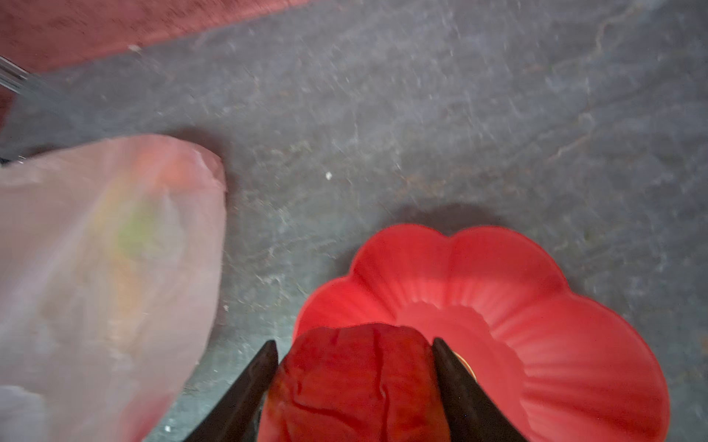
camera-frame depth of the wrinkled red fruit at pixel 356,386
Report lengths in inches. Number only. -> 2.9
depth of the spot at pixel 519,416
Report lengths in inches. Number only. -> 7.8
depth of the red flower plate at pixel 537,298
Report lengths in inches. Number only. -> 7.5
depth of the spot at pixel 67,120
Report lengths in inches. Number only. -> 17.3
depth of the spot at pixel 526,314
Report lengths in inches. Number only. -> 7.9
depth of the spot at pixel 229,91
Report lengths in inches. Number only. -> 14.6
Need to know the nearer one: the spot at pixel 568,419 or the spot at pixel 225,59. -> spot at pixel 568,419
